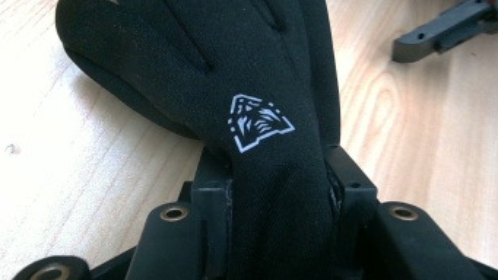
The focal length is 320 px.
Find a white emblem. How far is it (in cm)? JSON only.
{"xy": [257, 121], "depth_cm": 8.6}
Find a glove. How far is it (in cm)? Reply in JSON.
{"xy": [216, 66], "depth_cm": 9.1}
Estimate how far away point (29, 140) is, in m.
0.105
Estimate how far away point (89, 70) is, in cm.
10.6
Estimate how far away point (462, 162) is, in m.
0.164
